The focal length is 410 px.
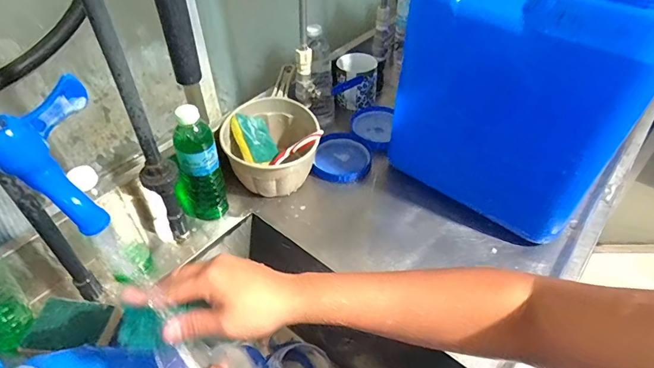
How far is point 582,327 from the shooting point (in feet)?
0.920

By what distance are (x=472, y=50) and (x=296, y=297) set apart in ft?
1.272

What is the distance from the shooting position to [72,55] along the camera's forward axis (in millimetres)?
623

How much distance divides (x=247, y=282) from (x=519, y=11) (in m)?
0.435

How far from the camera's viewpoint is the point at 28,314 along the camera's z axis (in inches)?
21.47

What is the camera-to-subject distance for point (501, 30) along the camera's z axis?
1.645 feet

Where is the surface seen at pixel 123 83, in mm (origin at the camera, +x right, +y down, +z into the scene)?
(-234, -116, 470)

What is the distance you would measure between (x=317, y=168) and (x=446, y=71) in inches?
11.85

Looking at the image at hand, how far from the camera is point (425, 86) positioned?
60.4 centimetres

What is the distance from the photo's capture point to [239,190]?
0.748 m

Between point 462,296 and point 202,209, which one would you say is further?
point 202,209

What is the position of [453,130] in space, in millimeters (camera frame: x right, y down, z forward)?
(188, -80, 610)

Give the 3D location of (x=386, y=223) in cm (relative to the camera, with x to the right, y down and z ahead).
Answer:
(10.3, 6.8, 70.7)

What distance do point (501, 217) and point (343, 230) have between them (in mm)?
256

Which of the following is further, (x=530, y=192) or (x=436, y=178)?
(x=436, y=178)

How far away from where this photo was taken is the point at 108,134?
72.2 centimetres

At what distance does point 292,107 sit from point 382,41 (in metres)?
0.262

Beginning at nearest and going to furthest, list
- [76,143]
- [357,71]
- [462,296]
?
[462,296], [76,143], [357,71]

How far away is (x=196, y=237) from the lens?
69.2 centimetres

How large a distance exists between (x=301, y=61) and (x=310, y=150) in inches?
6.16

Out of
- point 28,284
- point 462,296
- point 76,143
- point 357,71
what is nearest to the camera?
point 462,296

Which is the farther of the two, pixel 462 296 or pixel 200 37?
pixel 200 37

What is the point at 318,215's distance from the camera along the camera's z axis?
71.6 centimetres
